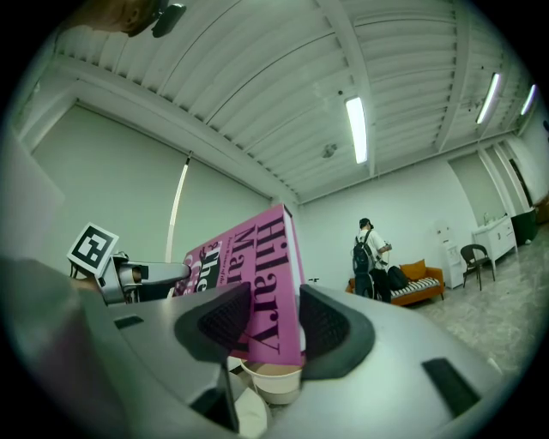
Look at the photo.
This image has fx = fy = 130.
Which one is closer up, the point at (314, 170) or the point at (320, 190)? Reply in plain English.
The point at (314, 170) is in front.
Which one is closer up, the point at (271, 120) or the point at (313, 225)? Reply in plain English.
The point at (271, 120) is in front.
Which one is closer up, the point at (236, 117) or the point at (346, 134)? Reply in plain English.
The point at (236, 117) is in front.
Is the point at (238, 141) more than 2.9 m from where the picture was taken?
nope
